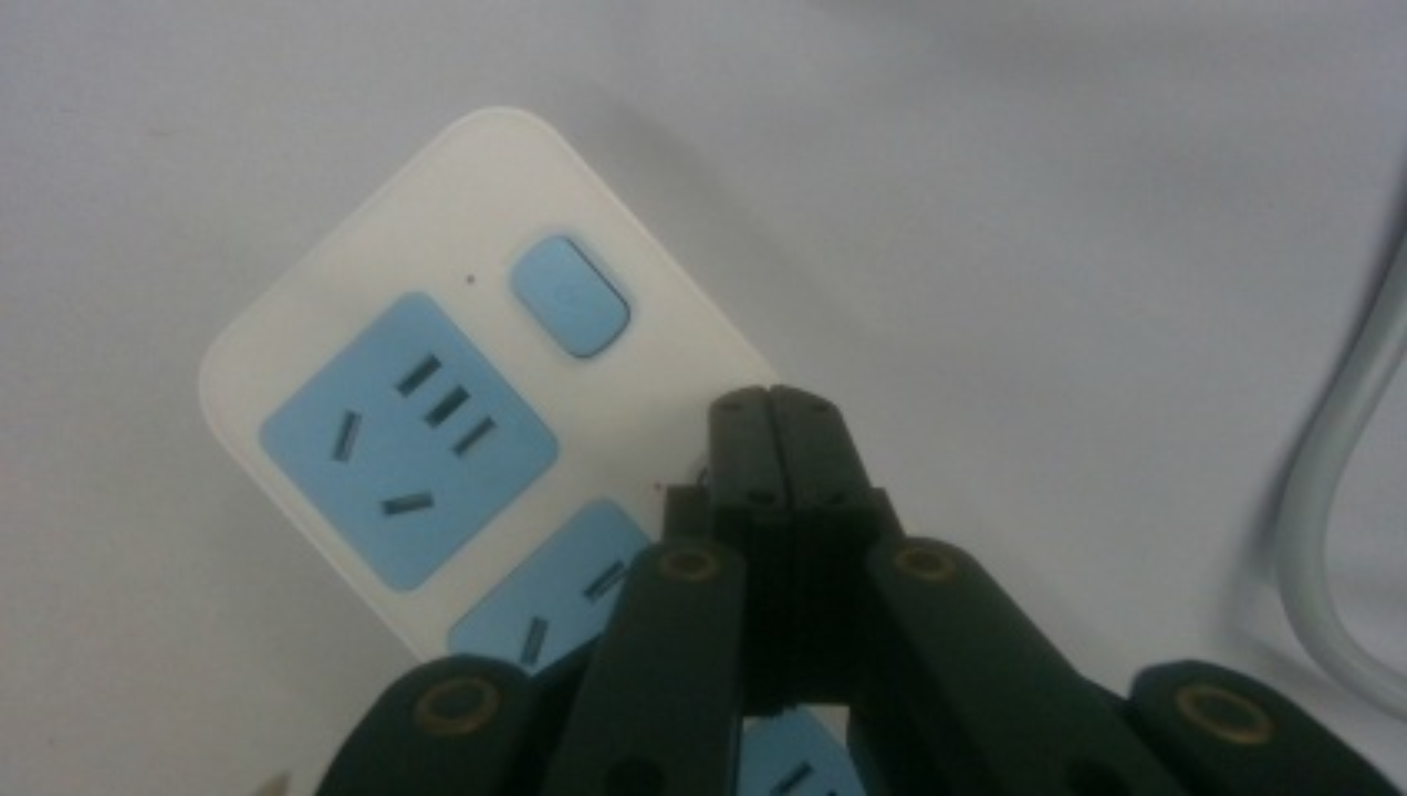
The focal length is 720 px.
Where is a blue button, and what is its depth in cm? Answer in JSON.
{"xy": [579, 306], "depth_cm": 10.8}
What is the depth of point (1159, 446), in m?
0.140
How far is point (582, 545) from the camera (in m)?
0.109
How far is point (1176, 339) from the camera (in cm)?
14.0
